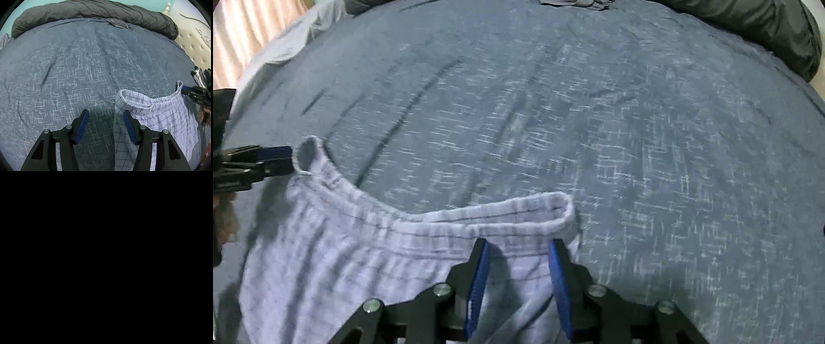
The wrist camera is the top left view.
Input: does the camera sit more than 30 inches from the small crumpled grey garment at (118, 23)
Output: No.
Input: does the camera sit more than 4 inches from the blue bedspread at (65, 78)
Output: Yes.
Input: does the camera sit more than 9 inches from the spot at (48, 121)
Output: No.
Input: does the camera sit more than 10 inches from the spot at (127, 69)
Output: No.
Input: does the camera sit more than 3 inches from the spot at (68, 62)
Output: Yes.
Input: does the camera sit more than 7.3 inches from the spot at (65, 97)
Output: No.
